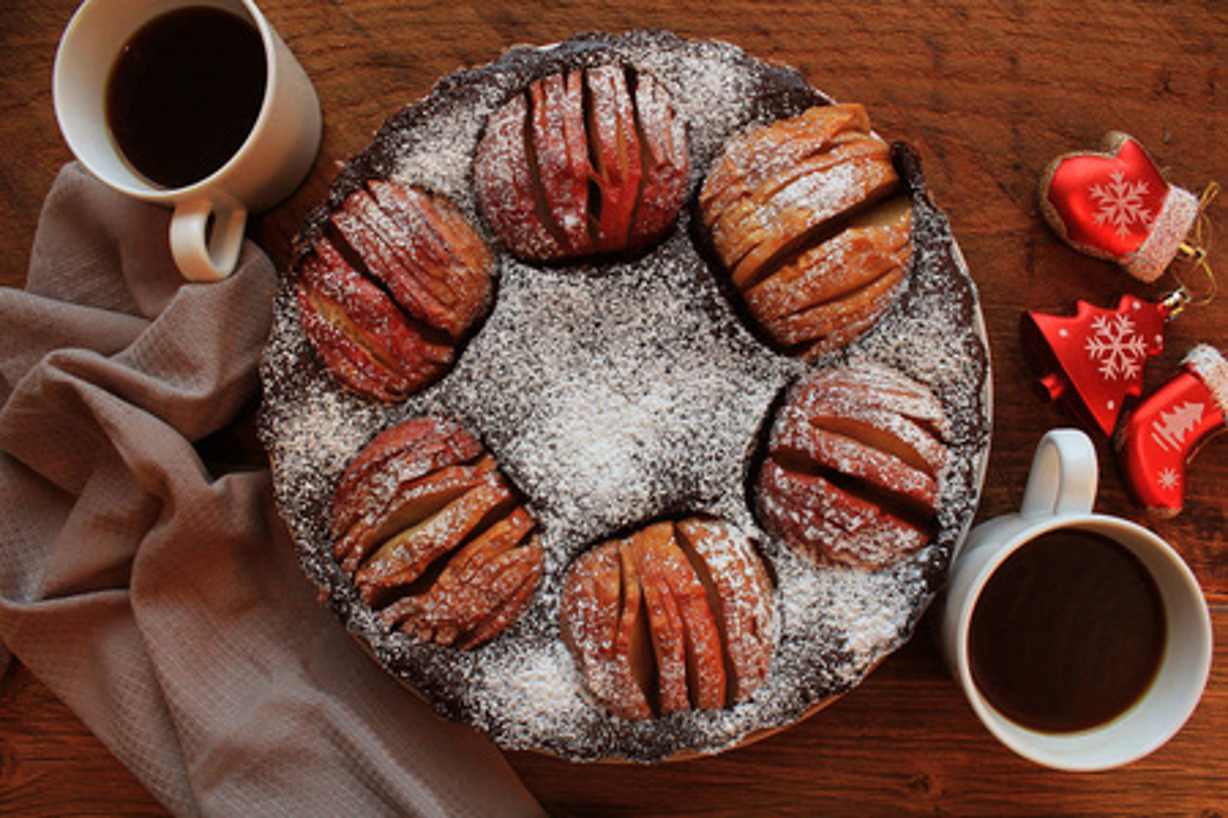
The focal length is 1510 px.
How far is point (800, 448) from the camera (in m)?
0.53
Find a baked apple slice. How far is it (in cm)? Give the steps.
Pixel: (811, 227)
Edges: (798, 115), (825, 350)
Apparent size = sqrt((825 - 798)^2 + (350 - 115)^2) = 237 px
Real size: about 8.3 cm
Distance = focal length * real size / apparent size = 1510 * 8.3 / 237 = 52.9 cm
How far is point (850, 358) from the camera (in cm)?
54.4
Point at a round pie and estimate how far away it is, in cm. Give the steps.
Pixel: (626, 399)
Edges: (533, 748), (719, 44)
Apparent size = sqrt((719 - 533)^2 + (748 - 44)^2) = 728 px
Real size: about 26.1 cm
Distance = focal length * real size / apparent size = 1510 * 26.1 / 728 = 54.1 cm
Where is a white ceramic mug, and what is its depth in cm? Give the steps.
Pixel: (1155, 554)
Edges: (1038, 448), (1136, 759)
Apparent size = sqrt((1136 - 1038)^2 + (759 - 448)^2) = 326 px
Real size: about 11.8 cm
Distance = focal length * real size / apparent size = 1510 * 11.8 / 326 = 54.7 cm
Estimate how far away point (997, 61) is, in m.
0.61
